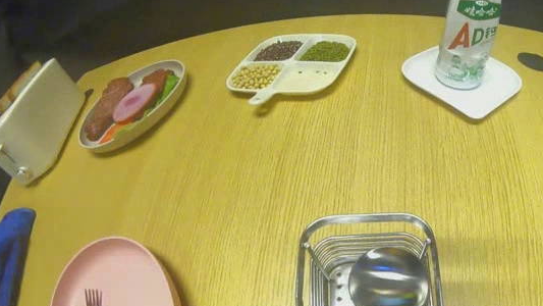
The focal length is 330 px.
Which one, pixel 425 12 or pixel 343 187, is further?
pixel 425 12

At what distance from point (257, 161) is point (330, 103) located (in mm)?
121

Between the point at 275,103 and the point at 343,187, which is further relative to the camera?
the point at 275,103

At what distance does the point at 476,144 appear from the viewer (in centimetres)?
30.0

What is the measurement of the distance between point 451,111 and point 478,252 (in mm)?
196

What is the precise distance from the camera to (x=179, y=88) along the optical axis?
511mm

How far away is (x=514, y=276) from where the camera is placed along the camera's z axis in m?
0.195

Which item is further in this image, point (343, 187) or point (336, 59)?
point (336, 59)

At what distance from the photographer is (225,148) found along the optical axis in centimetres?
41.1

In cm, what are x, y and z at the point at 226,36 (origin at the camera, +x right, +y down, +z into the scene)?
(-11.5, -28.5, 67.3)

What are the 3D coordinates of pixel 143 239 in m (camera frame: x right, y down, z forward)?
(-0.154, 0.097, 0.359)

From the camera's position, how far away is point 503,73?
356 mm

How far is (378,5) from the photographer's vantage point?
55.7 cm

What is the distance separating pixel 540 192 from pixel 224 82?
18.31 inches

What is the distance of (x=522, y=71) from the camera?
363 millimetres

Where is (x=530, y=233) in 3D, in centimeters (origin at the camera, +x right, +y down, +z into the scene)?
(21.9, 6.9, 21.6)

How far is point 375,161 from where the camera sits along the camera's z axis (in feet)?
1.062

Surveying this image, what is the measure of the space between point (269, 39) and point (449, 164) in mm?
389

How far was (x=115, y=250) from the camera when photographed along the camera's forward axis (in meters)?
0.324

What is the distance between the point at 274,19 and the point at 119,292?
23.49 inches
